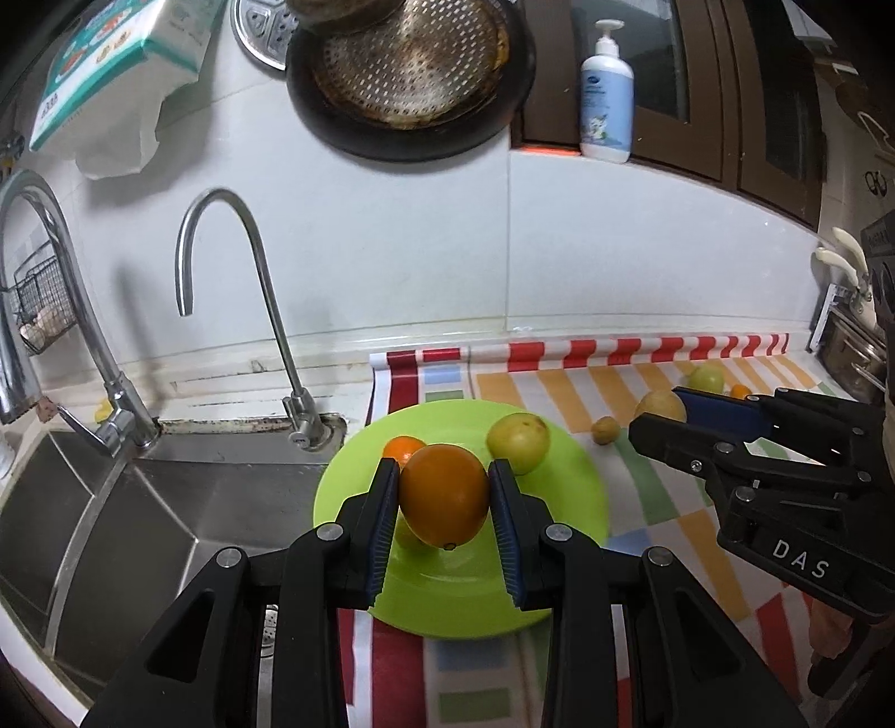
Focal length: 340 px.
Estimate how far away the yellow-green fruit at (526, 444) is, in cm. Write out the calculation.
Physical size ≈ 4.9 cm
Endpoints: (494, 422), (545, 458)
Apparent size = √((545 - 494)² + (458 - 422)²) = 62 px
Depth = focal length · physical size / apparent size = 340 · 4.9 / 62 = 26.9 cm
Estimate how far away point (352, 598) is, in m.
0.065
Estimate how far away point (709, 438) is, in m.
0.097
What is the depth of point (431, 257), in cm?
34.0
